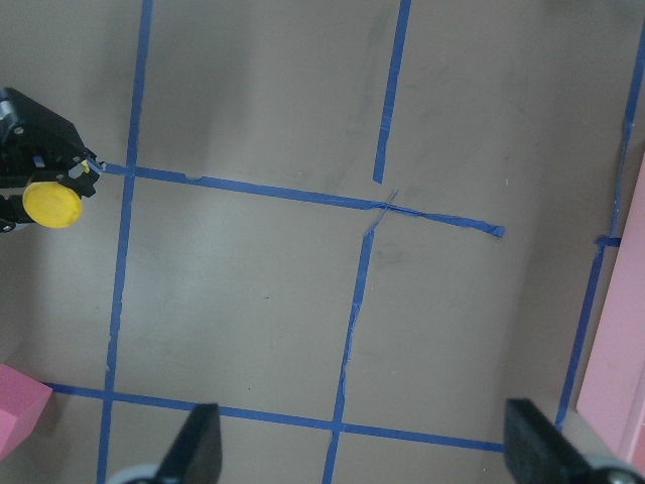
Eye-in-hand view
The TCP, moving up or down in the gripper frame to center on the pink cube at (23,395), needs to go 12.3 cm down.
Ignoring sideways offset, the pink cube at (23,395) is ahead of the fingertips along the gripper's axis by 28.5 cm.
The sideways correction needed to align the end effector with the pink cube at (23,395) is 31.2 cm left.
